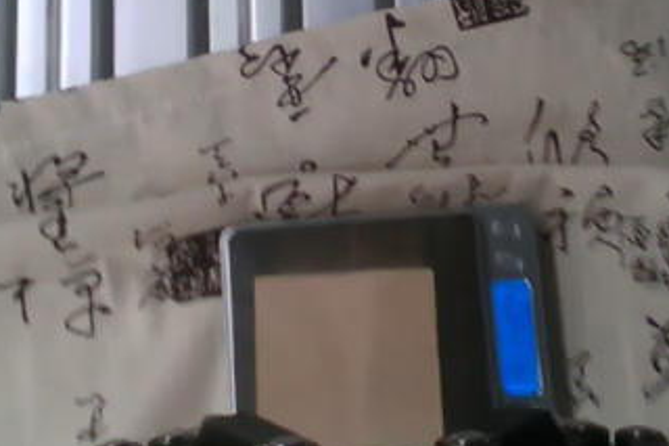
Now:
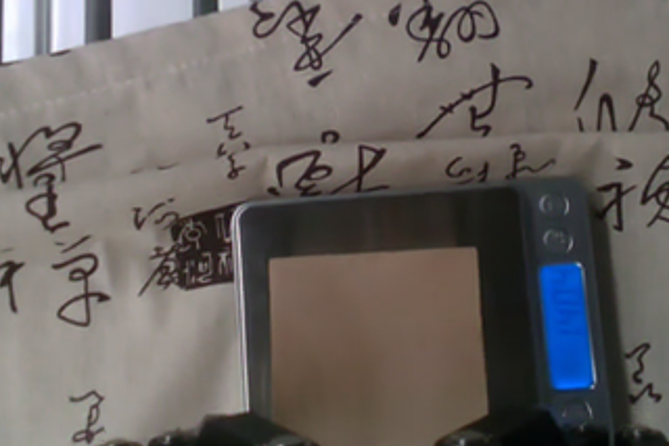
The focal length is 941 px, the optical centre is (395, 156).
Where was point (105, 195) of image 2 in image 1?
[109, 219]
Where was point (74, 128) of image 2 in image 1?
[80, 158]
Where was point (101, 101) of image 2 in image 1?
[105, 133]
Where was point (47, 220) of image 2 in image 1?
[58, 242]
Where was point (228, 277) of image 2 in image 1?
[217, 292]
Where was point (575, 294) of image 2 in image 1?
[524, 308]
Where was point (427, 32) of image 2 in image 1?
[394, 73]
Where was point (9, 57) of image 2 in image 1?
[22, 93]
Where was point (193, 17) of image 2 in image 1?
[187, 59]
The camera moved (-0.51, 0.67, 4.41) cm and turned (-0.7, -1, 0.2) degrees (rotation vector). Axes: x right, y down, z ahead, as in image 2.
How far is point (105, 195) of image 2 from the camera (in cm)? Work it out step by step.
Same point in image 1: (109, 219)
Lens distortion: small
With the camera's turn undone = (109, 219) rotated by (0.7, 1, -0.2) degrees = (127, 208)
Parallax in x = 127 - 105 = 22 px
Pixels from centre = 127 - 395 = -268 px
Depth = (focal length * move right - pixels from centre * move ahead) / parallax = (941 * (-0.51) - (-268) * 4.41) / 22 = (-479.91 - (-1181.88)) / 22 = 701.97 / 22 = 31.9 cm
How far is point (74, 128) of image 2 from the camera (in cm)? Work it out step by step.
Same point in image 1: (80, 158)
Lens distortion: small
With the camera's turn undone = (80, 158) rotated by (0.7, 1, -0.2) degrees = (98, 148)
Parallax in x = 98 - 74 = 24 px
Pixels from centre = 98 - 395 = -297 px
Depth = (focal length * move right - pixels from centre * move ahead) / parallax = (941 * (-0.51) - (-297) * 4.41) / 24 = (-479.91 - (-1309.77)) / 24 = 829.86 / 24 = 34.6 cm
